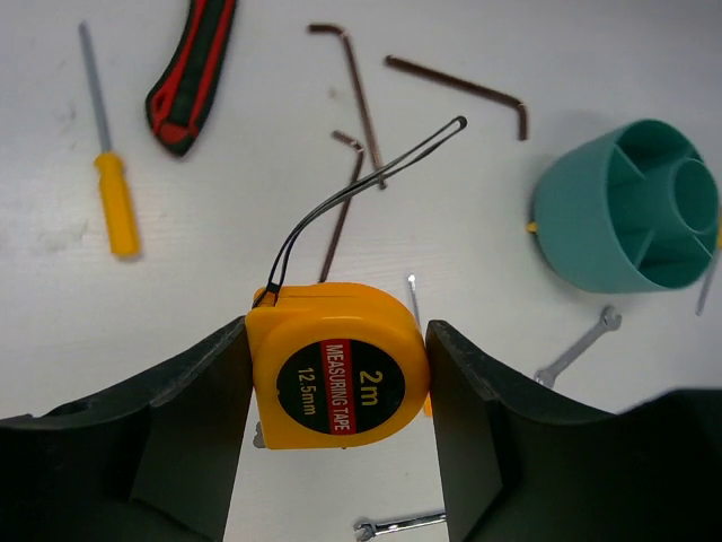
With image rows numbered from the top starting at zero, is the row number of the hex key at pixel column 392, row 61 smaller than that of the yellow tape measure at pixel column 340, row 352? Yes.
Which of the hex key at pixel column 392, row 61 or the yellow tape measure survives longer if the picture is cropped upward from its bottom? The hex key.
